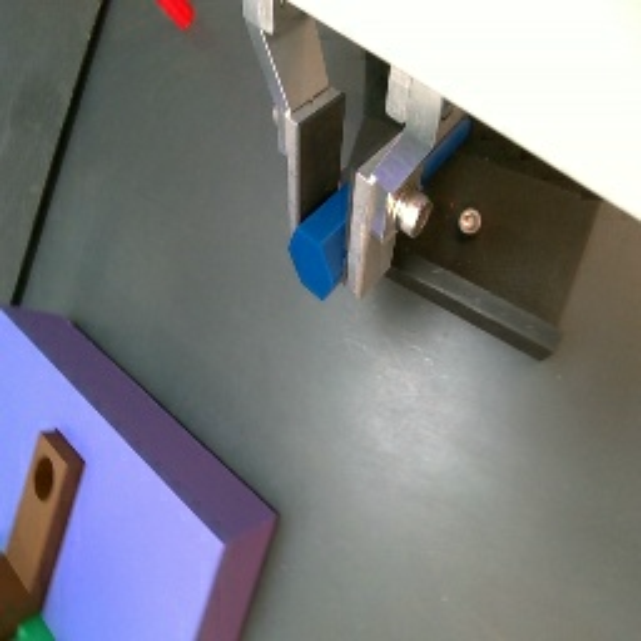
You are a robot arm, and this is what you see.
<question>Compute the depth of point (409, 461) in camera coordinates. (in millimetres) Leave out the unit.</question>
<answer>200</answer>
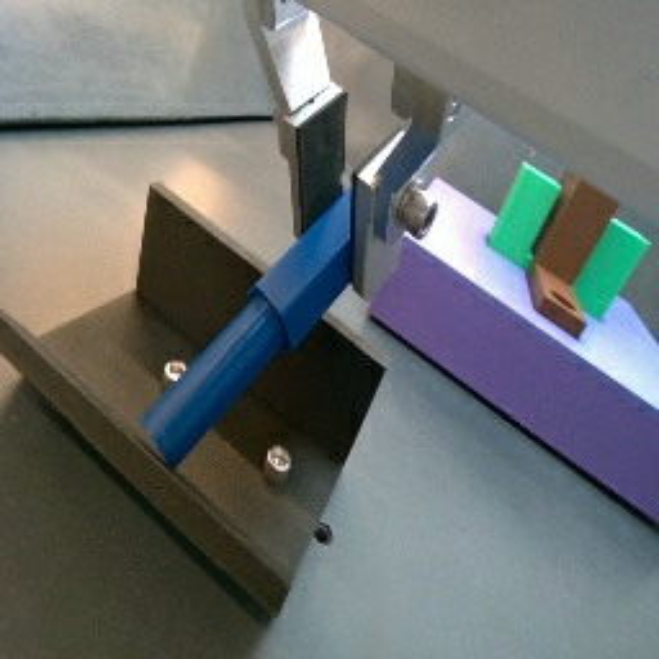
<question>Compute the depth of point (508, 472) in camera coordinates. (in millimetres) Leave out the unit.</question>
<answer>236</answer>
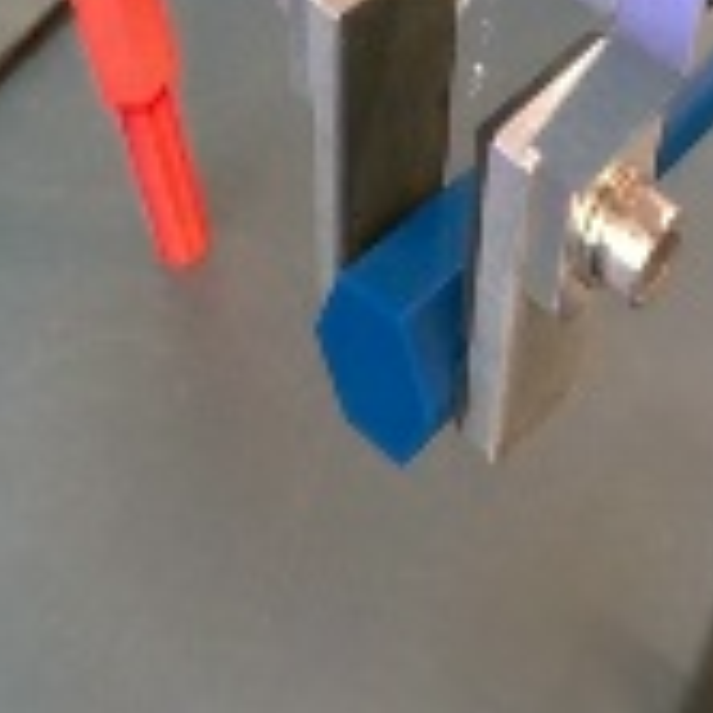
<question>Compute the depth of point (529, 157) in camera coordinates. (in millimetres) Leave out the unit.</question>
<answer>120</answer>
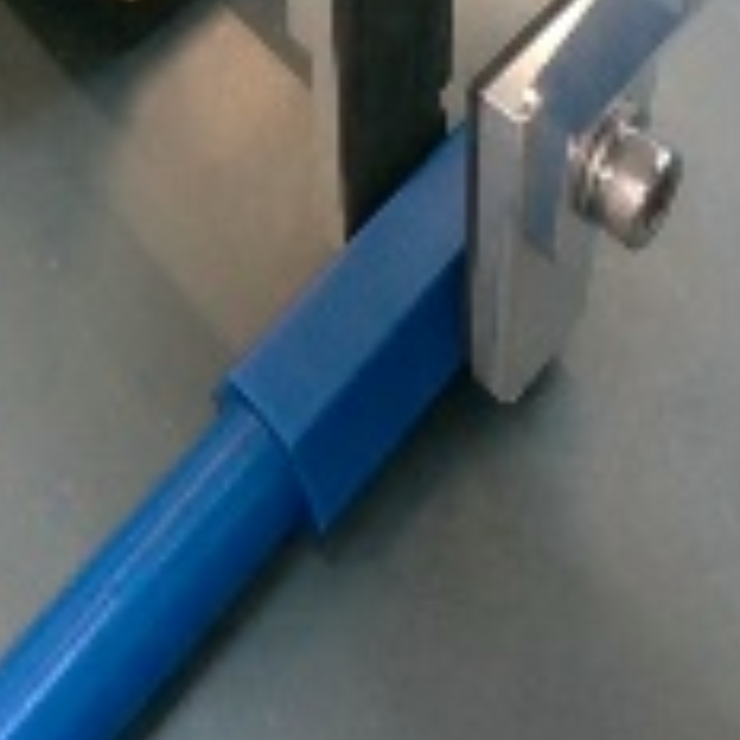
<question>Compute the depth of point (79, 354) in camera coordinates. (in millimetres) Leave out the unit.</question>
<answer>155</answer>
